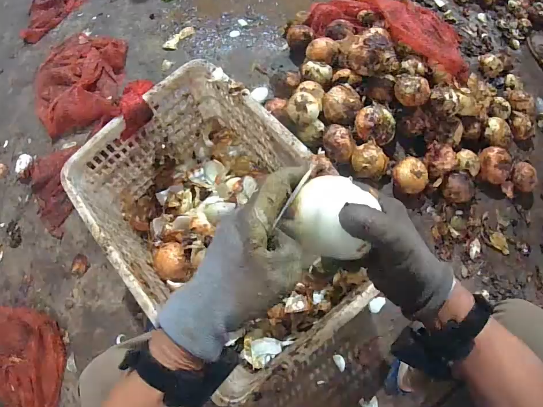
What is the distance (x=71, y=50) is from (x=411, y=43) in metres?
1.099

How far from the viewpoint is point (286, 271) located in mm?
256

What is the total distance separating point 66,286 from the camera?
30.48 inches

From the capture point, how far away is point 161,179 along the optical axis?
0.798 meters

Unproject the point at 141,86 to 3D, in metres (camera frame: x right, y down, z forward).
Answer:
(-0.256, -0.239, 0.647)

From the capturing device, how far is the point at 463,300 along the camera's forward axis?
27.3 centimetres

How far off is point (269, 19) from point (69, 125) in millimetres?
682

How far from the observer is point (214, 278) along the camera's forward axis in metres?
0.258

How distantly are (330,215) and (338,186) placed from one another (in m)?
0.026

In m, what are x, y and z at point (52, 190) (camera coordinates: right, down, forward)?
(-0.606, -0.053, 0.849)

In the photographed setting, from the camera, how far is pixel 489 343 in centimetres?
25.4

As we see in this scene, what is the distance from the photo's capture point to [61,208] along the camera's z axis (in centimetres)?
83.8

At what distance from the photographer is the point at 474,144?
30.79 inches

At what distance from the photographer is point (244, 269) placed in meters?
0.248

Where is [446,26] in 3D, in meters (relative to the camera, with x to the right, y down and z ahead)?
(0.516, -0.550, 0.877)
